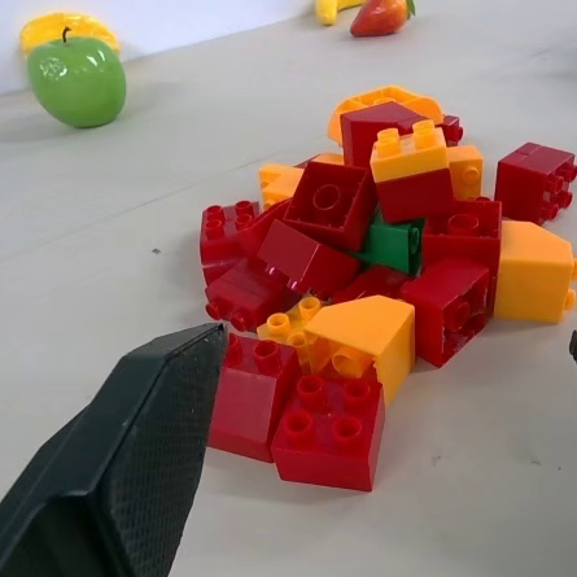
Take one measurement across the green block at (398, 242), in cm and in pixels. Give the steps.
Physical span ≈ 2.2 cm
Edge pixels: (368, 235), (420, 248)
Span in pixels = √((420 - 368)² + (248 - 235)²) = 54 px
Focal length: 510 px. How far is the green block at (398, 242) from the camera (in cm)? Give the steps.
Distance from the camera = focal length · physical span / span in pixels = 510 · 2.2 / 54 = 20.8 cm
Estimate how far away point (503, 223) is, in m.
0.217
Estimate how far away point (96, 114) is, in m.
0.430
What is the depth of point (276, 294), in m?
0.208
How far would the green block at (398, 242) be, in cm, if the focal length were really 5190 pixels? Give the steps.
Distance from the camera = focal length · physical span / span in pixels = 5190 · 2.2 / 54 = 211.4 cm
